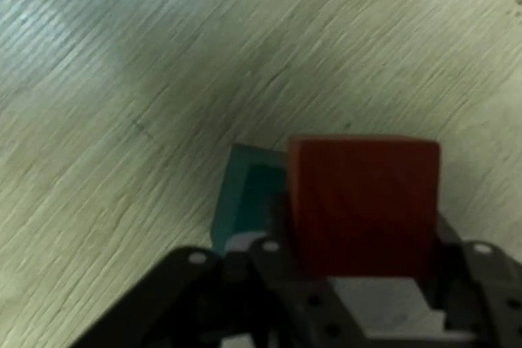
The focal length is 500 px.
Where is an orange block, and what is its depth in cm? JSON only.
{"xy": [361, 176], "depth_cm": 13.8}
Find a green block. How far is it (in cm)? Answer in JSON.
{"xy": [256, 175], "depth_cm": 20.8}
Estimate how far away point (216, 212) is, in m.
0.24
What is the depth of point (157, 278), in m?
0.12
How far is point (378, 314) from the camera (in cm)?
27.7
